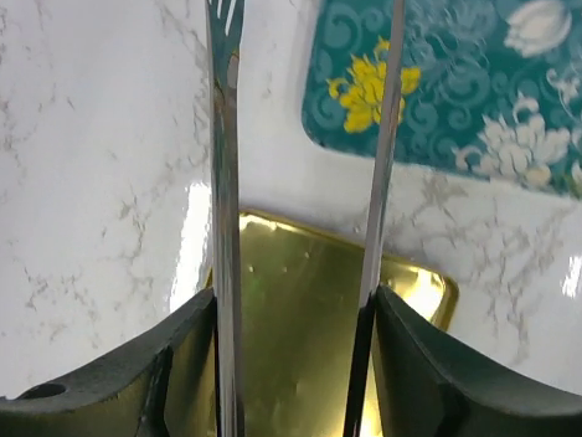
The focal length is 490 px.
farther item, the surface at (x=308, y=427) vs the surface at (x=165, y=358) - the surface at (x=308, y=427)
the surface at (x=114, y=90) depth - 34.2 cm
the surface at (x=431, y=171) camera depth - 35.0 cm
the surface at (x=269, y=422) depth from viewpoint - 36.0 cm
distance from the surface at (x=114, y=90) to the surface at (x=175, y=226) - 10.3 cm
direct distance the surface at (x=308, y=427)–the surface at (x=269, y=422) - 2.9 cm
